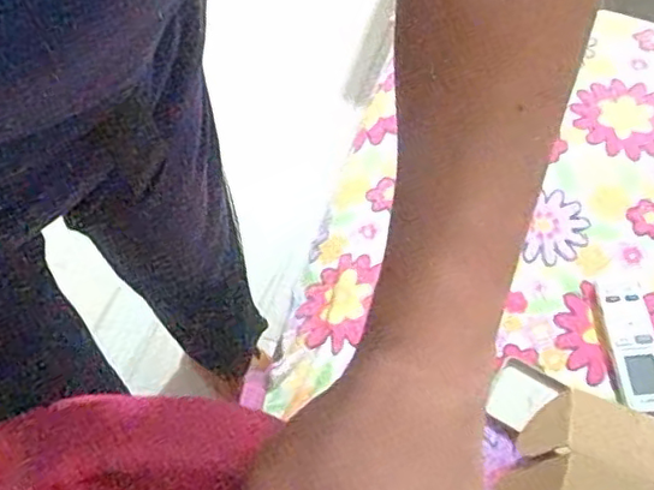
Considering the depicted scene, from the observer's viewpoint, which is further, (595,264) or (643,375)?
(595,264)

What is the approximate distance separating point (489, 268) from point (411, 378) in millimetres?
46

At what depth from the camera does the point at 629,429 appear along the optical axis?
65.2 cm

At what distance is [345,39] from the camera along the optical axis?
4.935 ft

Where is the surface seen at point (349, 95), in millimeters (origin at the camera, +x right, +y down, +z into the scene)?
(46, -309, 1453)

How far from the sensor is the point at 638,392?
730 millimetres

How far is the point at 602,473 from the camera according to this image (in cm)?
61.0

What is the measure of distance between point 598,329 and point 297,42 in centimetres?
98.9

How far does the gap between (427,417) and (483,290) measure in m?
0.047

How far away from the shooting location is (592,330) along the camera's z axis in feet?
2.513

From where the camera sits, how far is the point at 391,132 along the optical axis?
91.3 cm

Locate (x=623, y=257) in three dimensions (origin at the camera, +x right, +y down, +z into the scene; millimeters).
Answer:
(346, 15, 814)

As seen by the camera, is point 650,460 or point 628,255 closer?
point 650,460

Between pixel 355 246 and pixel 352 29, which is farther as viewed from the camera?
pixel 352 29

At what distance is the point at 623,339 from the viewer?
0.752m

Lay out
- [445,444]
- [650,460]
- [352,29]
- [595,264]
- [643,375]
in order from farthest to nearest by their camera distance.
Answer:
[352,29] > [595,264] > [643,375] > [650,460] > [445,444]

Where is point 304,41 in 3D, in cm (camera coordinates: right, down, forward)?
(-4.7, -43.8, 151.8)

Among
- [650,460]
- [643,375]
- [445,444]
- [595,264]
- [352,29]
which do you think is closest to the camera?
[445,444]

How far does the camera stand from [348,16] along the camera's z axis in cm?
152.0

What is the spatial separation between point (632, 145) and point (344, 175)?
1.226 ft

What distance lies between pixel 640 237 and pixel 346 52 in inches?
33.08

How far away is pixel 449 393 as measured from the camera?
235mm

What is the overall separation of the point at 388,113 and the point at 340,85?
56.1 cm
